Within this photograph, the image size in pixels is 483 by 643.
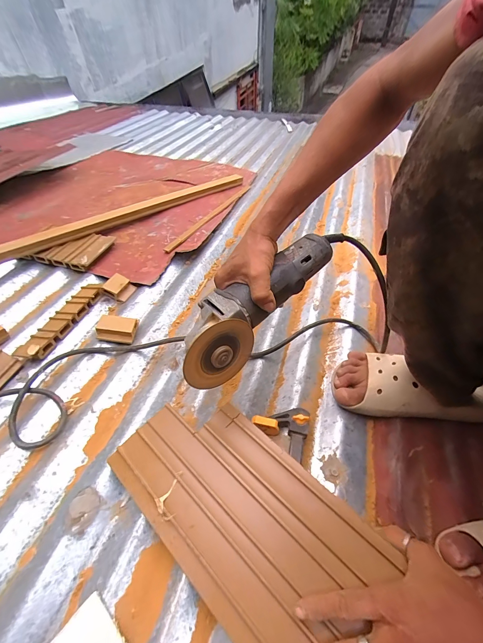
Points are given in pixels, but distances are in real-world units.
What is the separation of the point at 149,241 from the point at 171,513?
65.0 centimetres

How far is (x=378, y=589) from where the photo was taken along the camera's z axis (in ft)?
0.864

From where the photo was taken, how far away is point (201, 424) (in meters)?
0.457

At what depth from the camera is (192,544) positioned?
31.7 centimetres

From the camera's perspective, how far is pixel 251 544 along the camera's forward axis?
31.5 centimetres

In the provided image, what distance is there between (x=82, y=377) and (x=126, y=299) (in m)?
0.206

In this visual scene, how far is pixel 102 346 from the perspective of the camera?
0.552m

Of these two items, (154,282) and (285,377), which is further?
(154,282)

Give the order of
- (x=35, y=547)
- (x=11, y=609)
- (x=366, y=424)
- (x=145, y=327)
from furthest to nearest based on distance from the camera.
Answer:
(x=145, y=327) → (x=366, y=424) → (x=35, y=547) → (x=11, y=609)

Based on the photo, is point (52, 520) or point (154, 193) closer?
point (52, 520)

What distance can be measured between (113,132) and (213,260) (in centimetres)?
128.2

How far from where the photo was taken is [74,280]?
0.691m

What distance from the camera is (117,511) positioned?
14.88 inches

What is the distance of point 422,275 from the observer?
0.923 ft

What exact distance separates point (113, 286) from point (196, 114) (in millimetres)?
1538

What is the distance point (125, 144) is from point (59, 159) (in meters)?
0.383

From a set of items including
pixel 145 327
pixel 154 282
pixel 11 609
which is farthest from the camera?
pixel 154 282

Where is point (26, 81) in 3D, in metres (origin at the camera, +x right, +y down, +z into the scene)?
(-1.397, -1.556, 1.864)

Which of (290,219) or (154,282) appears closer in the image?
(290,219)

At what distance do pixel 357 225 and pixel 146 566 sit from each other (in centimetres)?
92.5

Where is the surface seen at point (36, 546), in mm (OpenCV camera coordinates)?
(-248, 272, 348)

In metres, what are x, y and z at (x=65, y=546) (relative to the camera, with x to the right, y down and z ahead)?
(-0.210, 0.268, 0.342)

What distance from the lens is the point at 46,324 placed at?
0.567 metres
